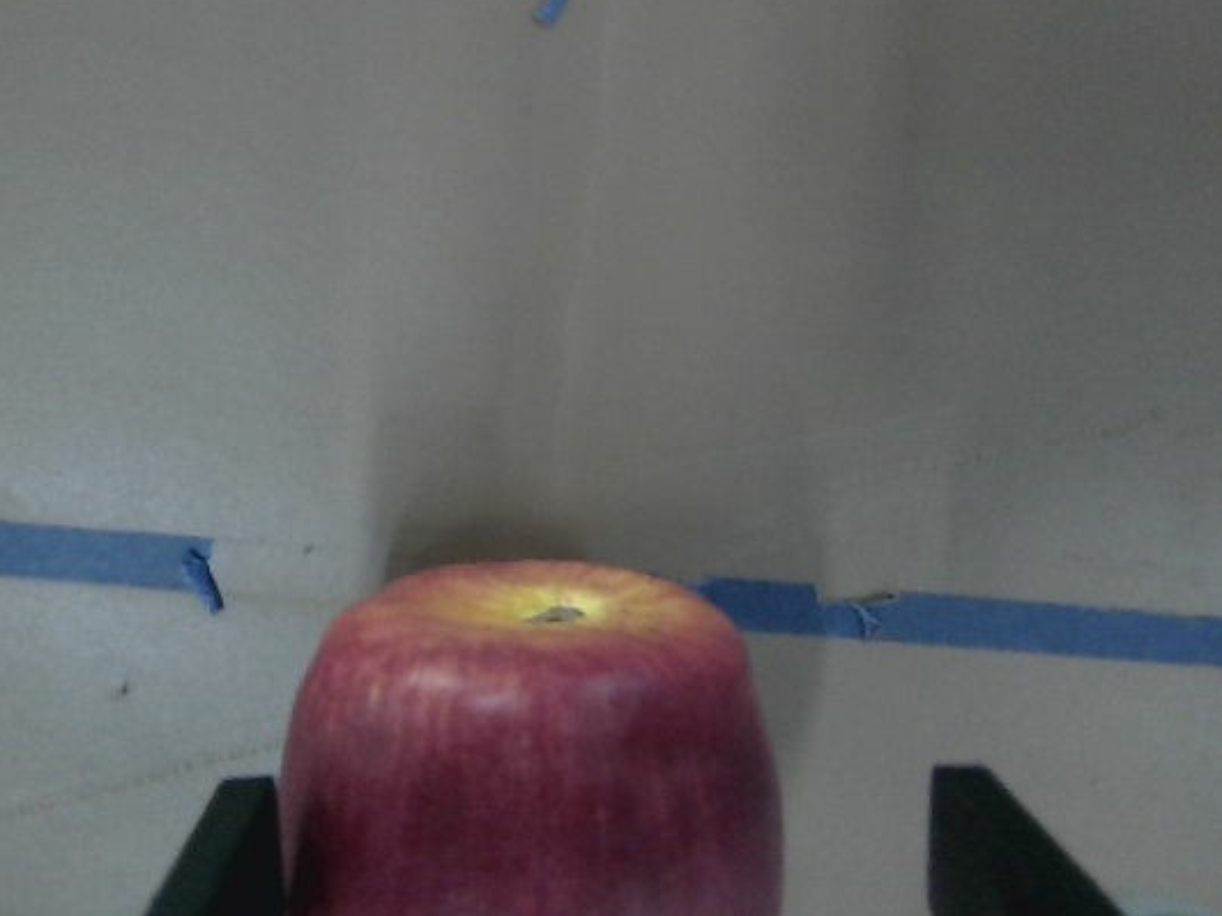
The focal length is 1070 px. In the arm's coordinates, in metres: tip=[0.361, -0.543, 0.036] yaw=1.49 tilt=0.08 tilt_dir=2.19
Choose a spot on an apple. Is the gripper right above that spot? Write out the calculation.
Apple: at (525, 776)
Spot straight below the gripper: (596, 795)
Offset right in the image: about -0.012 m
Offset up in the image: about 0.015 m
Image right, in the arm's axes = (cos(yaw), sin(yaw)) = (cos(1.49), sin(1.49)) = (0.081, 0.997)
Image up, in the arm's axes = (-sin(yaw), cos(yaw)) = (-0.997, 0.081)
Move = offset right * image right + offset up * image up = -0.012 * (0.081, 0.997) + 0.015 * (-0.997, 0.081) = (-0.016, -0.011) m
Target = tip + move = (0.361, -0.543) + (-0.016, -0.011) = (0.345, -0.554) m
Length of the move = sqrt((-0.016)^2 + (-0.011)^2) = 0.019 m
Lined up (within 0.02 m)? 0.019 < 0.02, so yes
